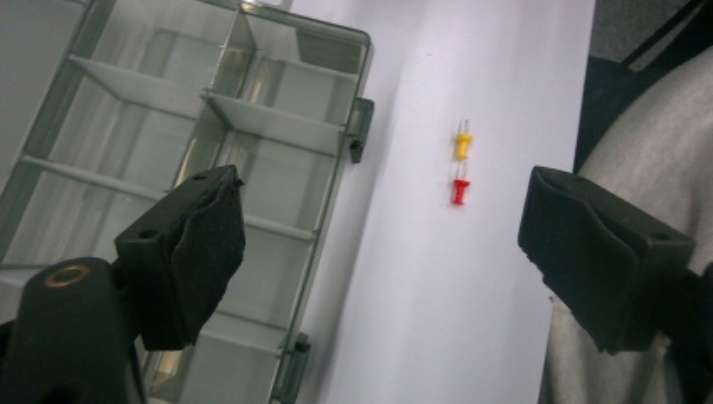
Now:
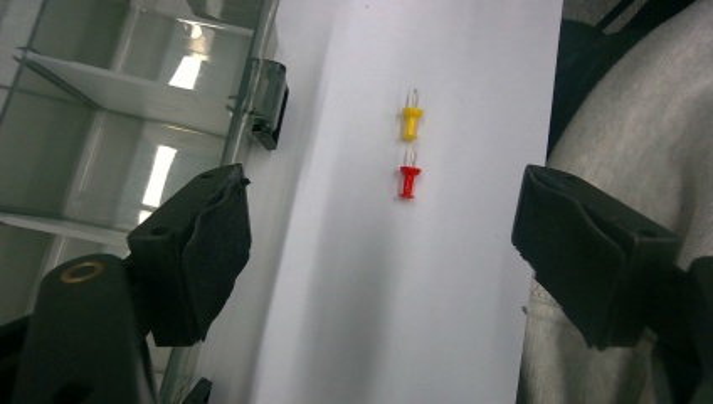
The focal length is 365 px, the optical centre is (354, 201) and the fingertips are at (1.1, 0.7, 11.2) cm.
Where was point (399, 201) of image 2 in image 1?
[451, 206]
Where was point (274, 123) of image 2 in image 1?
[365, 144]
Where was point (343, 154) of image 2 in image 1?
[408, 168]
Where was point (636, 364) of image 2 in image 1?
[649, 364]
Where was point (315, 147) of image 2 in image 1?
[388, 162]
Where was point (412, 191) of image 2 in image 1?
[463, 199]
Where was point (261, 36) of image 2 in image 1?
[362, 80]
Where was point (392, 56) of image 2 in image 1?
[448, 93]
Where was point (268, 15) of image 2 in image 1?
[367, 67]
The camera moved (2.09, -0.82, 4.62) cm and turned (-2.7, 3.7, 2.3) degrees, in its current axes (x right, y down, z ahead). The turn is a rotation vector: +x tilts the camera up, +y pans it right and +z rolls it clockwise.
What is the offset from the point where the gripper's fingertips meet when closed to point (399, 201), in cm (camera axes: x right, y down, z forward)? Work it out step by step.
Match in image 1: (451, 206)
Lens distortion: small
Without the rotation = (451, 206) rotated by (2.7, -3.7, -2.3) degrees = (426, 185)
Parallax in x = 426 - 399 = 27 px
Pixels from centre = 426 - 354 = 72 px
Depth = (focal length * move right - pixels from centre * move ahead) / parallax = (365 * 2.09 - 72 * 4.62) / 27 = (762.85 - 332.64) / 27 = 430.21 / 27 = 15.9 cm
Right of the camera = (x - centre x) * depth / focal length = (399 - 354) * 15.9 / 365 = 2.0 cm
Down from the camera = (y - centre y) * depth / focal length = (201 - 201) * 15.9 / 365 = 0.0 cm
Offset = (right, down, depth) - fingertips = (2.0, 0.0, 15.9) - (1.1, 0.7, 11.2) = (0.9, -0.7, 4.7) cm
Between the fingers? no
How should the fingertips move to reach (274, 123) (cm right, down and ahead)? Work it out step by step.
Match in image 1: (365, 144)
Lens distortion: small
Without the rotation = (365, 144) rotated by (2.7, -3.7, -2.3) degrees = (339, 126)
Parallax in x = 339 - 274 = 65 px
Pixels from centre = 339 - 354 = -15 px
Depth = (focal length * move right - pixels from centre * move ahead) / parallax = (365 * 2.09 - (-15) * 4.62) / 65 = (762.85 - (-69.3)) / 65 = 832.15 / 65 = 12.8 cm
Right of the camera = (x - centre x) * depth / focal length = (274 - 354) * 12.8 / 365 = -2.8 cm
Down from the camera = (y - centre y) * depth / focal length = (123 - 201) * 12.8 / 365 = -2.7 cm
Offset = (right, down, depth) - fingertips = (-2.8, -2.7, 12.8) - (1.1, 0.7, 11.2) = (-3.9, -3.4, 1.6) cm
Between the fingers? no
